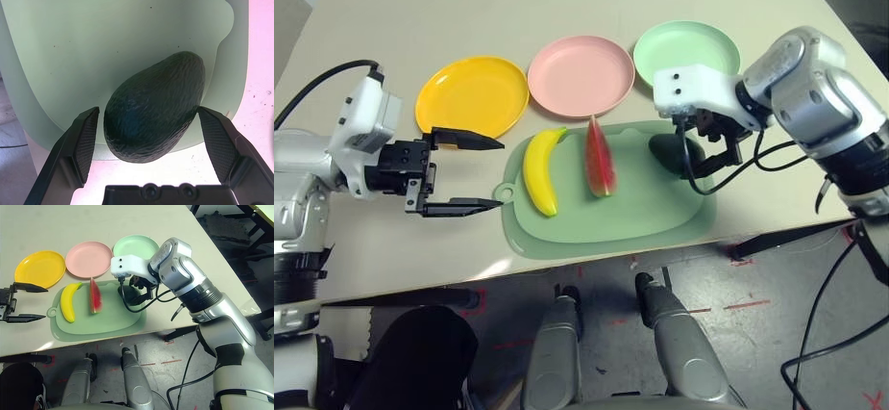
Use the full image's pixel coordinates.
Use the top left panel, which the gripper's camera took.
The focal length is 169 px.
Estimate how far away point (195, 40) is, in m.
0.134
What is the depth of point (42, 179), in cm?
6.7
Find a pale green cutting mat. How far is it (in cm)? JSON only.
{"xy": [106, 47], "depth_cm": 13.6}
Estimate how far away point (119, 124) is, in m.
0.105
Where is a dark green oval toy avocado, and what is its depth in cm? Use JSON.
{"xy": [154, 107], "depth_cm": 10.1}
